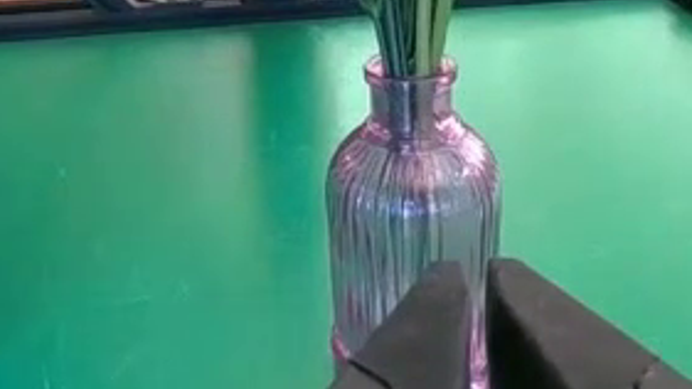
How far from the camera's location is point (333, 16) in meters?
0.74

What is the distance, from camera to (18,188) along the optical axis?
1.532ft

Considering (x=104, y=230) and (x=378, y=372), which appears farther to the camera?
(x=104, y=230)

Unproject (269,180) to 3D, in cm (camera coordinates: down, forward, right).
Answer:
(-0.8, 46.2, -4.3)

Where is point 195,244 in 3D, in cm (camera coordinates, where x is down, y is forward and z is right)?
(2.5, 40.6, -7.4)

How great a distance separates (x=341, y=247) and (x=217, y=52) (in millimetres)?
430

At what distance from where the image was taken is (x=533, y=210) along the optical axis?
1.376 ft

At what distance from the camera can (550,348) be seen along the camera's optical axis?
0.254 ft

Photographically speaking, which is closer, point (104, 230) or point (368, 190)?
point (368, 190)

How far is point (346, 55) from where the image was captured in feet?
2.12

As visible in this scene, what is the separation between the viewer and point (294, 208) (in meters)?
0.43

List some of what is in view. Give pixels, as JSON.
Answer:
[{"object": "pink ribbed glass vase", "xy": [412, 210]}]

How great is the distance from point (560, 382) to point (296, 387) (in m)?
0.25

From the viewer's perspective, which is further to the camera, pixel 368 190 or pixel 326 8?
pixel 326 8

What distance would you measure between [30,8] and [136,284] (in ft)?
1.68

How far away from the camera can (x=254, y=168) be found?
475 mm

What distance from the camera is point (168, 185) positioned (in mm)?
461

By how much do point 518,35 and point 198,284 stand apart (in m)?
0.41
